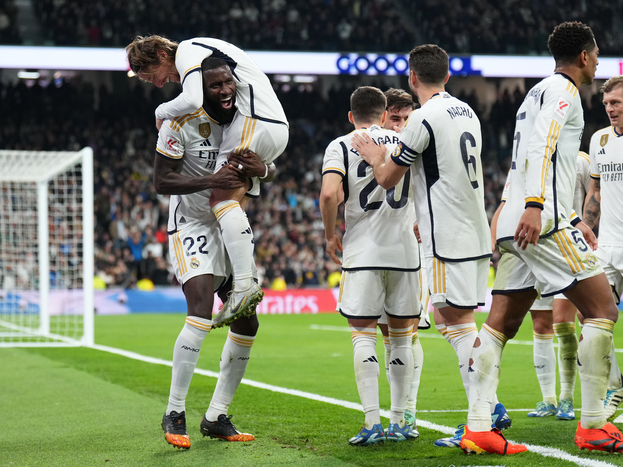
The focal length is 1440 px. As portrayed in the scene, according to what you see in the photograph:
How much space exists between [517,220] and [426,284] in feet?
11.7

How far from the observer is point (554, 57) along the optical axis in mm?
8456

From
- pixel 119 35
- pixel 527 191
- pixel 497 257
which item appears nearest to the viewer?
pixel 527 191

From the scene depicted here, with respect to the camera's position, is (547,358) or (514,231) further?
(547,358)

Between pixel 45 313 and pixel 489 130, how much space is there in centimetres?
3669

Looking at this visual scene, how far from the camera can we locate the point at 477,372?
327 inches

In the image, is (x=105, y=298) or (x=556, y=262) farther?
(x=105, y=298)

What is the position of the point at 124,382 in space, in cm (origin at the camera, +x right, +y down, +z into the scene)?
(-202, 161, 1561)

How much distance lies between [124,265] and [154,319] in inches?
302

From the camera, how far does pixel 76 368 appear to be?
18.2 m

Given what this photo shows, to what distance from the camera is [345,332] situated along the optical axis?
29157 millimetres

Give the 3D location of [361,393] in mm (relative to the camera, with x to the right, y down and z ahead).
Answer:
(317, 1008, 9118)

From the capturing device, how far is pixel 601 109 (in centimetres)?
5924

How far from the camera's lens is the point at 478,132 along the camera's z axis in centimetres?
877

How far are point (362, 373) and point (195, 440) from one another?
4.29ft

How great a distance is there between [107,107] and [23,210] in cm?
1639

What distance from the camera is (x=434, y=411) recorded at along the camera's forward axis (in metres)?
11.6

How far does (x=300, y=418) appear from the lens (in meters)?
11.0

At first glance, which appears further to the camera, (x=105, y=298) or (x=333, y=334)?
(x=105, y=298)

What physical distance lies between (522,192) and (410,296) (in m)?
1.45

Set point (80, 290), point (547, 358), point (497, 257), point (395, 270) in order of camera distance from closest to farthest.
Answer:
point (395, 270) → point (547, 358) → point (497, 257) → point (80, 290)

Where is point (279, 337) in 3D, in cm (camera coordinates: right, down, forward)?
(-60, 197, 2745)

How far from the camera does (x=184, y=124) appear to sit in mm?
9288
